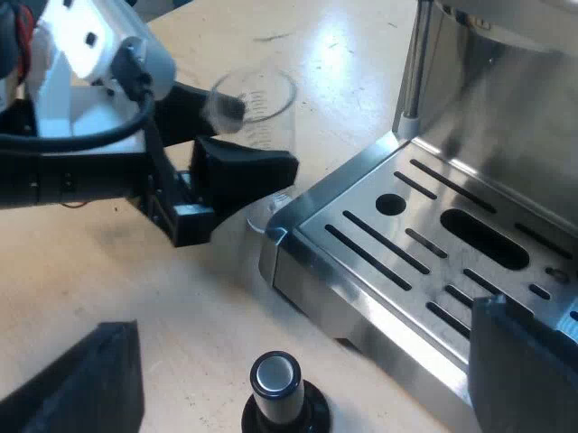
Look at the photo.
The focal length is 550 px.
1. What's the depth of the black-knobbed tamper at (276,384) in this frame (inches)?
10.3 inches
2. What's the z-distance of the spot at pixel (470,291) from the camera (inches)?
11.9 inches
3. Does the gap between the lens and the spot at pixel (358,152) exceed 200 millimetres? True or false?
true
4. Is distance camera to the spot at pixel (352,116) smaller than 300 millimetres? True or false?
false
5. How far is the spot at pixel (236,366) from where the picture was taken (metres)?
0.344 metres
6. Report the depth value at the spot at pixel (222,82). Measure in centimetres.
36.4 centimetres
